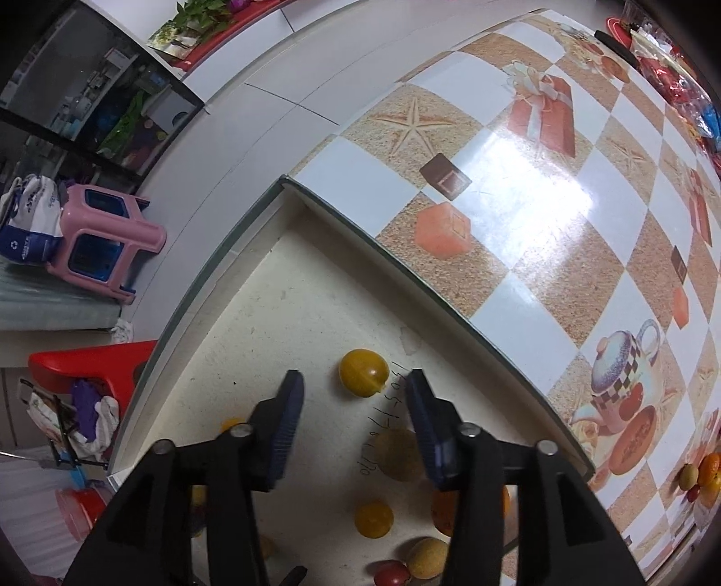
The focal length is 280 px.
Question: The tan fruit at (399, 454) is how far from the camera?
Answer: Maybe 10.9 centimetres.

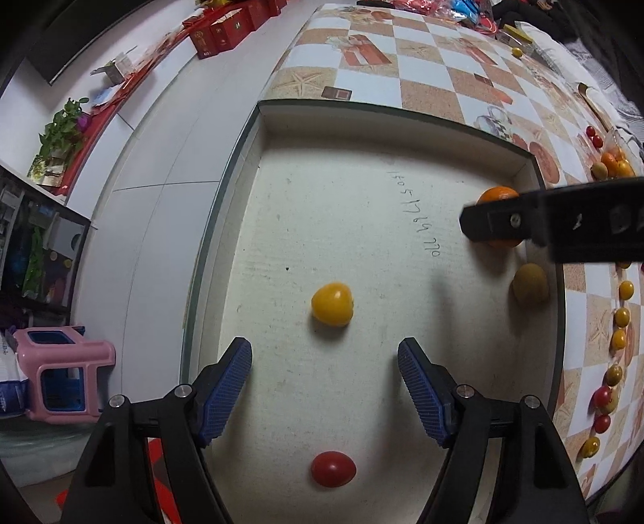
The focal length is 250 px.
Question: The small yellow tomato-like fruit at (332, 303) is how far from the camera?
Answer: Maybe 11.8 centimetres.

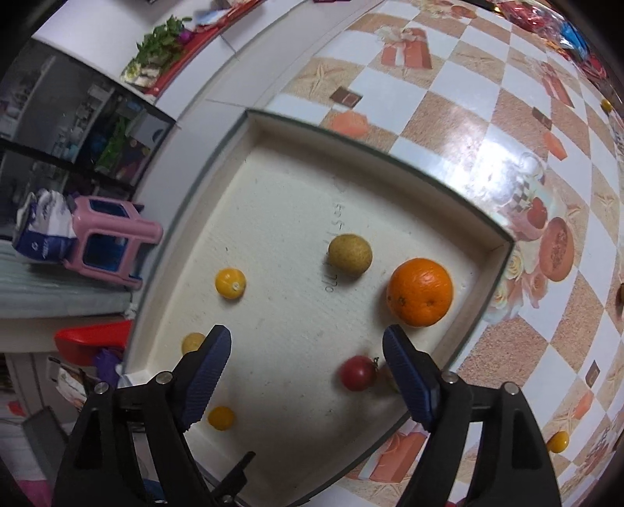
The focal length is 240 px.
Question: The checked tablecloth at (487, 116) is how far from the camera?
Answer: Maybe 13.2 centimetres.

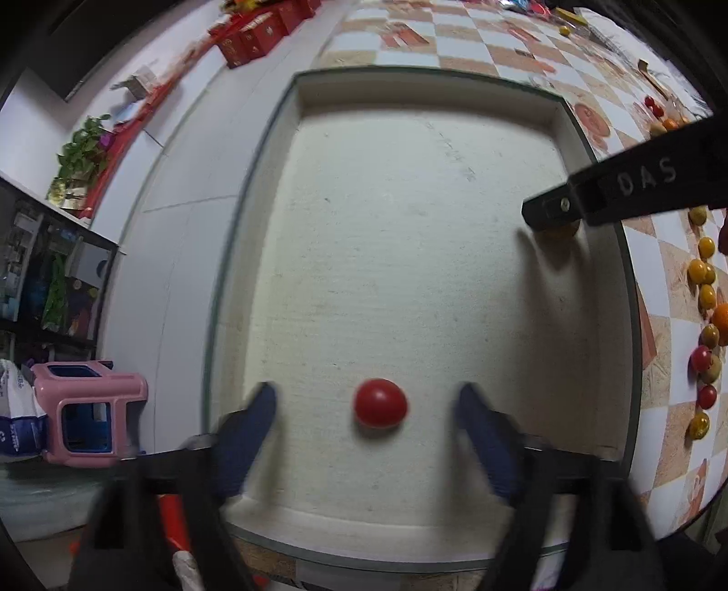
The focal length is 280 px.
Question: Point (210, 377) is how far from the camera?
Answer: Maybe 11.2 centimetres.

